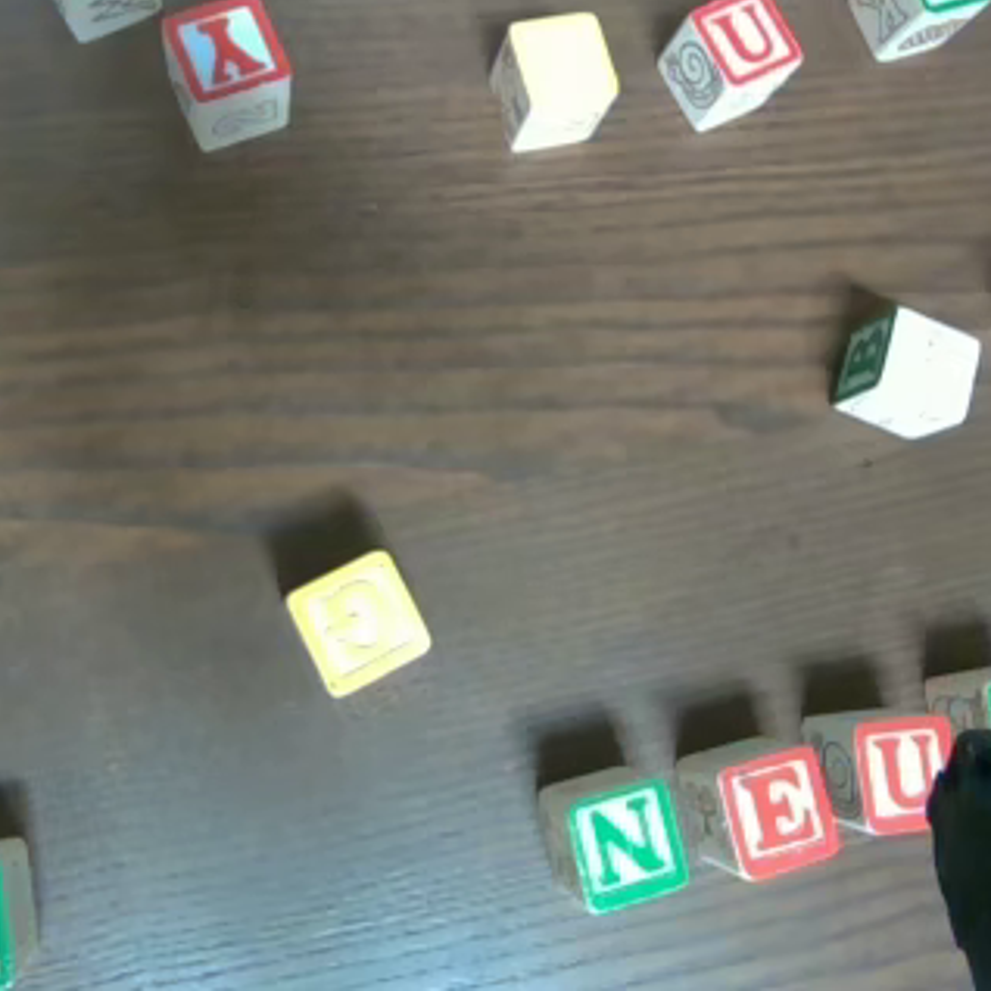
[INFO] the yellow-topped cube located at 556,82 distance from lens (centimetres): 31.0
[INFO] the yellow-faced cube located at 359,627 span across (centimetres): 3.0
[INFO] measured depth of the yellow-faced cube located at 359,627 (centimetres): 27.0
